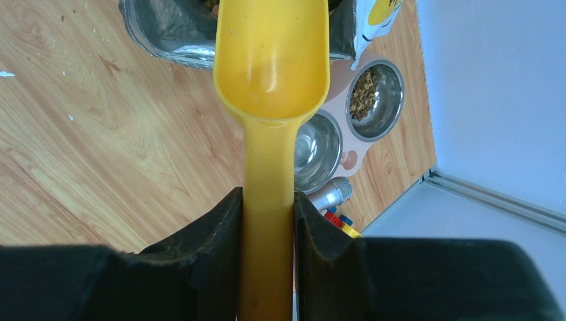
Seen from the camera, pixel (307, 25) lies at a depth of 14.5 cm.
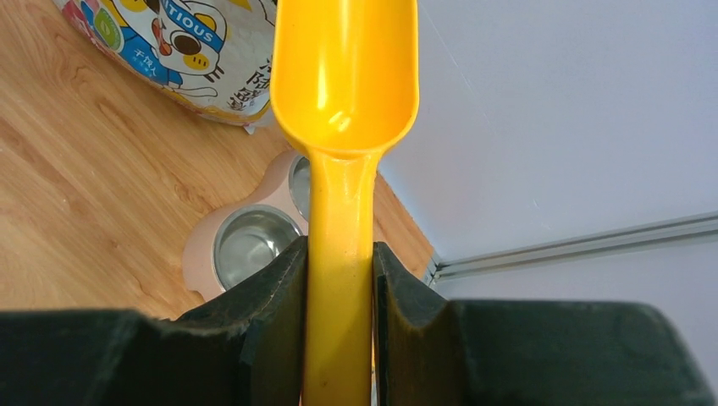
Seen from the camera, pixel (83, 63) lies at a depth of 42.0 cm.
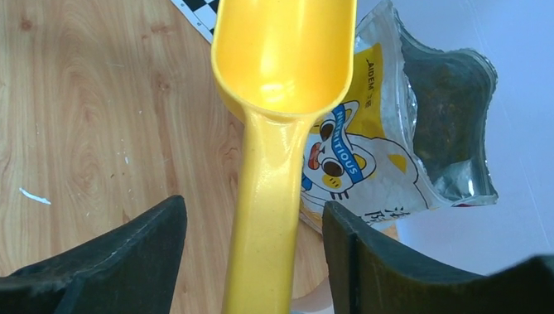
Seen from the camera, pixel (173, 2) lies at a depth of 54.7 cm.
